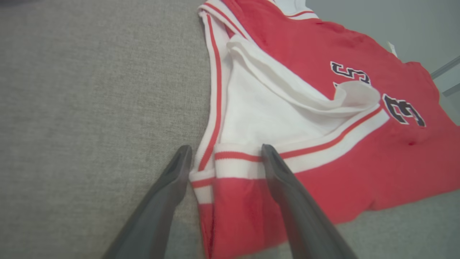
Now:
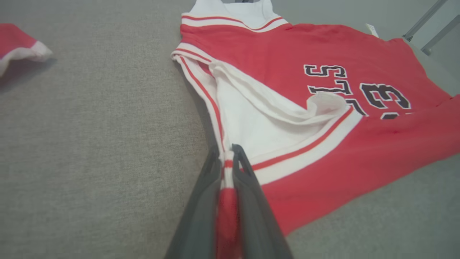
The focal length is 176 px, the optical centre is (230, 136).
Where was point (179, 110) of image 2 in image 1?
[191, 88]
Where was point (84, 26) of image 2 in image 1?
out of view
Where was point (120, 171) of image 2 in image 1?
[95, 146]
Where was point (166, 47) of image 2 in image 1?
[191, 14]
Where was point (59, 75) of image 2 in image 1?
[54, 9]
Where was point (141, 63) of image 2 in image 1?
[157, 23]
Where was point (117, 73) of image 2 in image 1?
[126, 26]
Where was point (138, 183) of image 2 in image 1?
[115, 168]
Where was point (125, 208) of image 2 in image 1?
[89, 198]
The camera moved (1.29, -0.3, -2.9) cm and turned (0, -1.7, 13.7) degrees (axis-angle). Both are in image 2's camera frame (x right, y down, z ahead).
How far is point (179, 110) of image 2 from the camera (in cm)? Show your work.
Same point in image 1: (191, 88)
Lens distortion: small
With the camera's turn undone = (191, 88) rotated by (0, 1.7, -13.7) degrees = (186, 98)
Disparity in y = 98 - 110 = -12 px
Pixels from centre = 98 - 136 = -38 px
Depth = (focal length × move down - pixels from centre × move ahead) / disparity = (176 × (-0.3) - (-38) × (-2.9)) / (-12) = (-52.8 - 110.2) / (-12) = -163 / (-12) = 13.6 cm
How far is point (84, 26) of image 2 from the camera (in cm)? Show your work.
Same point in image 1: out of view, so can't triangulate
Depth by eye ≈ 18.0 cm
